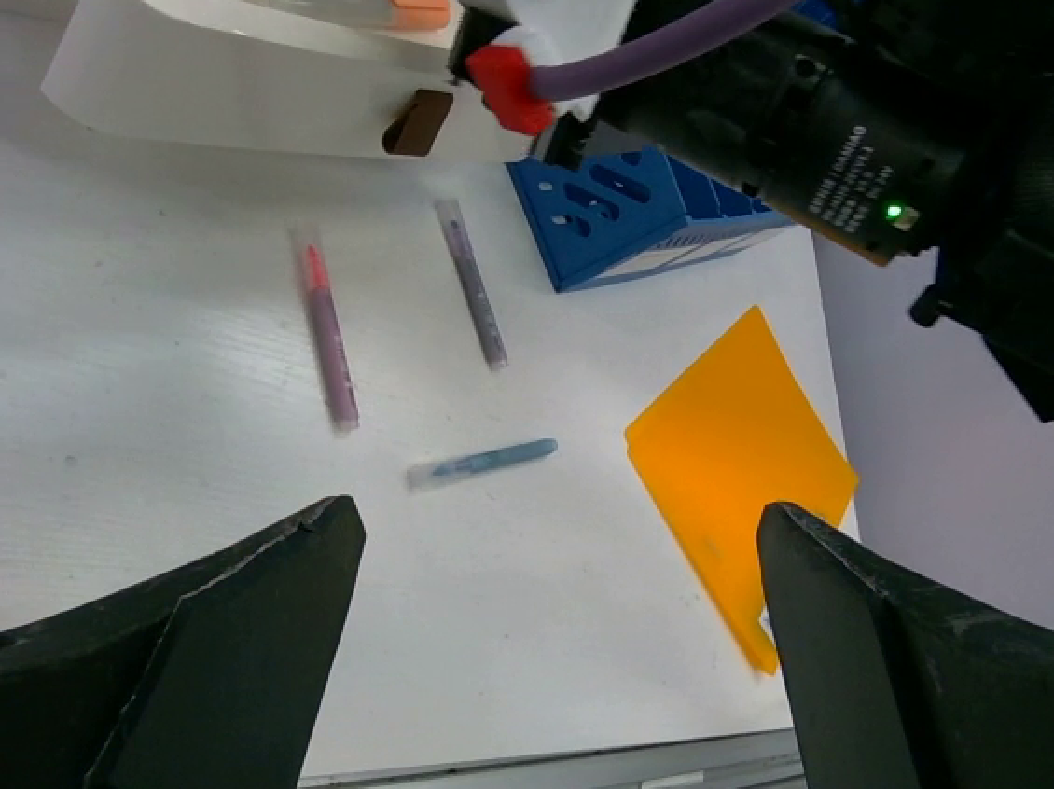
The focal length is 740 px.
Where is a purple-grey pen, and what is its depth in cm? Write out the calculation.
Pixel: (472, 286)
Endpoints: (445, 201), (500, 367)
Span in pixels = √((500 - 445)² + (367 - 201)²) = 175 px
Real span ≈ 12.2 cm
Depth = focal length × real span / span in pixels = 740 × 12.2 / 175 = 51.6 cm
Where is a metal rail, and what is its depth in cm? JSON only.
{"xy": [560, 788], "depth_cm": 45.7}
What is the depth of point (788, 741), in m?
0.644
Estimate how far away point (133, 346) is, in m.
0.337
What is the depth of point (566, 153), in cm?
23.7
